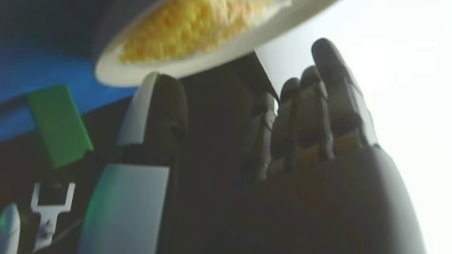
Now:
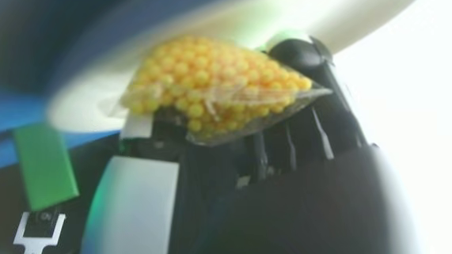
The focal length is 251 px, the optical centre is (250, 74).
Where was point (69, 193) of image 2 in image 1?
[85, 149]
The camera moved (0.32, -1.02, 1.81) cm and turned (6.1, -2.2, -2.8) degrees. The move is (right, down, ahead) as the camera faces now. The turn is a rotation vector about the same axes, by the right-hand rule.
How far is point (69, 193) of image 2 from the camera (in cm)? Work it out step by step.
Same point in image 1: (85, 149)
Lens distortion: too large to triangulate
Depth by eye: about 17.8 cm
